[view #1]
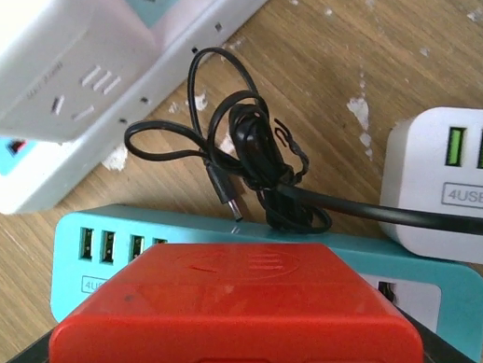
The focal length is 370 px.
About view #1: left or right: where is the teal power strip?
left
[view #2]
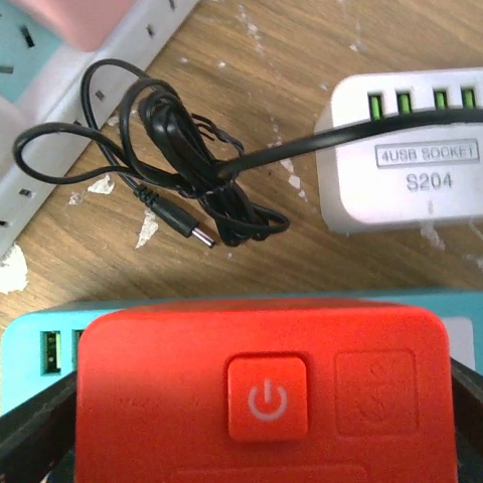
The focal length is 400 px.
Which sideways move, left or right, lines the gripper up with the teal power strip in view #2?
left
